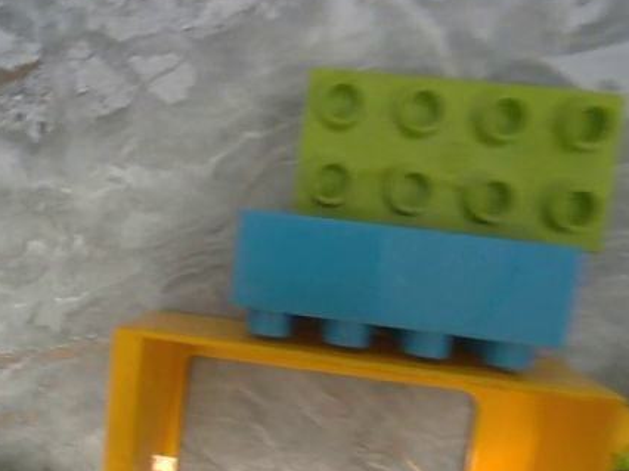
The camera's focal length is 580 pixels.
Would swinging the camera left bring the eight-stud lime green brick at (511, 161) closer to the middle of the image? No
Pulling the blue brick at (436, 287) to centre it in the picture: is the trailing edge its right or left side? Right
Does the blue brick at (436, 287) appear somewhere other than left of the photo's centre? Yes
